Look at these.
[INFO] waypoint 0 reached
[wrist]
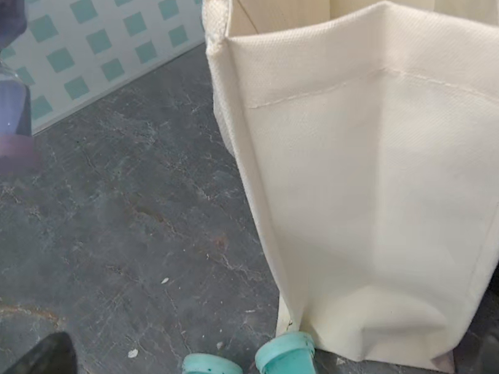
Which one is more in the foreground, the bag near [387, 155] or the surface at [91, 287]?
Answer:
the bag near [387, 155]
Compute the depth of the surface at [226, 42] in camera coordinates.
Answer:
14.7 cm
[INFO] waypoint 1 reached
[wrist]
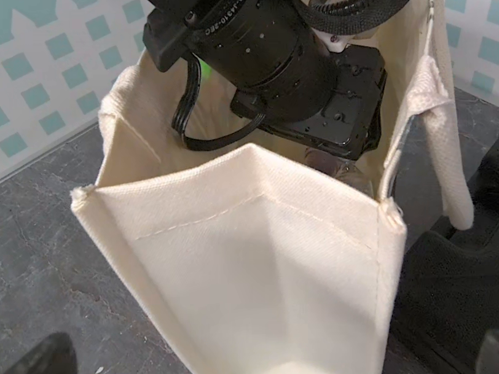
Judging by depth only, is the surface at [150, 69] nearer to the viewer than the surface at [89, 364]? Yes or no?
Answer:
yes
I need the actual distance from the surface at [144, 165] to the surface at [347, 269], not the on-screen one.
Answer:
10.0 cm
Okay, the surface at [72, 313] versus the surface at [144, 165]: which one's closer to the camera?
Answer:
the surface at [144, 165]
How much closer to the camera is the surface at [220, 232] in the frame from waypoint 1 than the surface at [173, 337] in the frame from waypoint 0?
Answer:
18.2 cm
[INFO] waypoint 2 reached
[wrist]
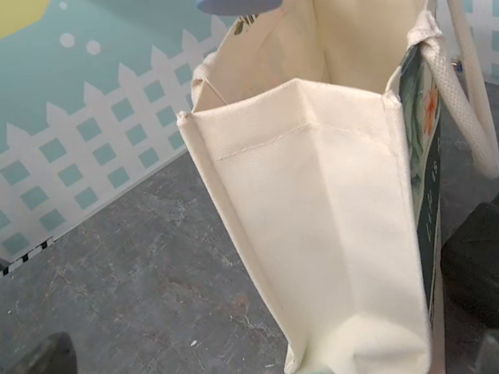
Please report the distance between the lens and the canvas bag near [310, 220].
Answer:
27.0 cm
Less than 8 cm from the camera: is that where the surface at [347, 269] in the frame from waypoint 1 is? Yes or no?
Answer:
no
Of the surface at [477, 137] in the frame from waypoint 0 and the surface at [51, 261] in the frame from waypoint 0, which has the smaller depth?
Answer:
the surface at [477, 137] in the frame from waypoint 0
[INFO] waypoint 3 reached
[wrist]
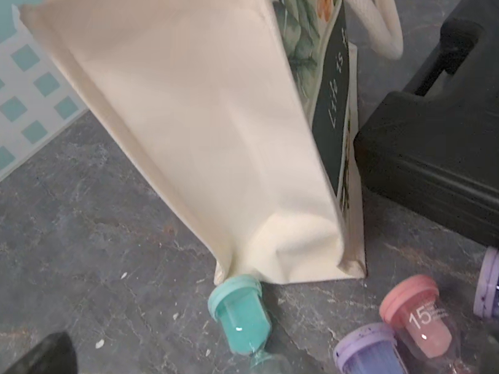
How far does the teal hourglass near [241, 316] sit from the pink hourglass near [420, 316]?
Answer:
12.7 cm
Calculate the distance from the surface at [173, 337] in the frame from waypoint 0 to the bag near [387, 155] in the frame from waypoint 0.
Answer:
25.8 cm
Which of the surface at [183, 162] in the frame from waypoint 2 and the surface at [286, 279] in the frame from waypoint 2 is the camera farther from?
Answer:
the surface at [183, 162] in the frame from waypoint 2
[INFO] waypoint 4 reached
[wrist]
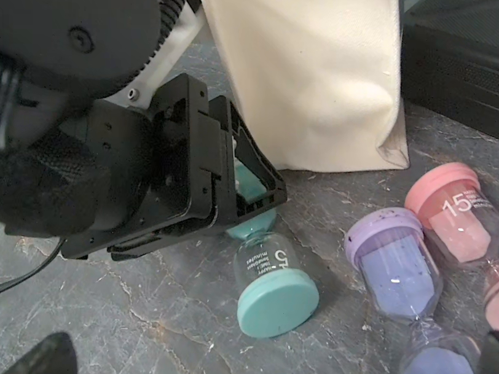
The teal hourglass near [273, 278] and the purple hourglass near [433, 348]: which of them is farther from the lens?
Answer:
the teal hourglass
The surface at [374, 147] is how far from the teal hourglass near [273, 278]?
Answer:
11.3 cm
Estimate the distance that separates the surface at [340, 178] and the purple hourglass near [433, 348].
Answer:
13.4 cm
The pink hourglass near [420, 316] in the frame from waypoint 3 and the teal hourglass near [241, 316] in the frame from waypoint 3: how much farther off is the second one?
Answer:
5.3 cm
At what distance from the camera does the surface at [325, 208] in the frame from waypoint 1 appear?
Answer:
15.4 cm
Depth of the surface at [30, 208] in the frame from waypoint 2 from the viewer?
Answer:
71.3 cm
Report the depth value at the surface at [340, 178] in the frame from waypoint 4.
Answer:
29.3 cm
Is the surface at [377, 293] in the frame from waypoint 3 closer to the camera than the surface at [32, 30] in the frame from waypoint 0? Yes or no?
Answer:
yes
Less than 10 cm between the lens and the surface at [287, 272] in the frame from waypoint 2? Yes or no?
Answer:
no
